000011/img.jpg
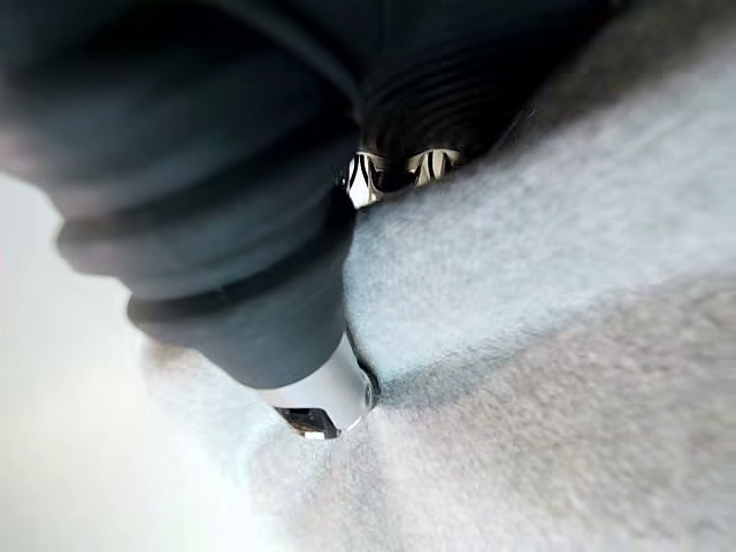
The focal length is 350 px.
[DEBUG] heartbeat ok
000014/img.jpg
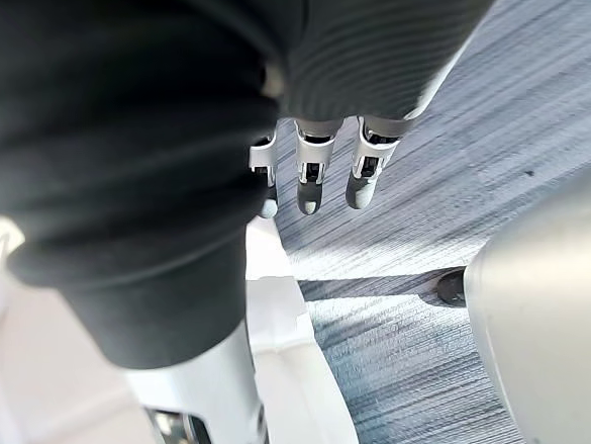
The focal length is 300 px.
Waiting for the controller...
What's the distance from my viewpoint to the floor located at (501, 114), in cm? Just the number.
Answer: 52.7
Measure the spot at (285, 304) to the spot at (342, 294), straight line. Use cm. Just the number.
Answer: 16.3
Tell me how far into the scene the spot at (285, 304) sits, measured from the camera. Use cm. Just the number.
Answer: 47.9
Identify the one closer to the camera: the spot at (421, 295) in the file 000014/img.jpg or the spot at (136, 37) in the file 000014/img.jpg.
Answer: spot at (136, 37) in the file 000014/img.jpg
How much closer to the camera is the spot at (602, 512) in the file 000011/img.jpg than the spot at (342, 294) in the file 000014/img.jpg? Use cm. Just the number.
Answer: 52.8
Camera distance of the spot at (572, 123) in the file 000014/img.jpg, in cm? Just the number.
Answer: 48.2
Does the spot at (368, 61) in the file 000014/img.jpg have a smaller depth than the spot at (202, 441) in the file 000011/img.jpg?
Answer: yes
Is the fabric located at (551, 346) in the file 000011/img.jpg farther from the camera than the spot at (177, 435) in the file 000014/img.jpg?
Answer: yes
